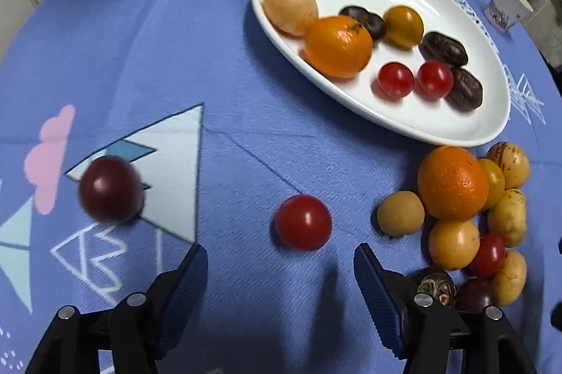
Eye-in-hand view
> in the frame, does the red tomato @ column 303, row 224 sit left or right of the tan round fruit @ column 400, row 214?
left
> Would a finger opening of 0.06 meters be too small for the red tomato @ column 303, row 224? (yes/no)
no
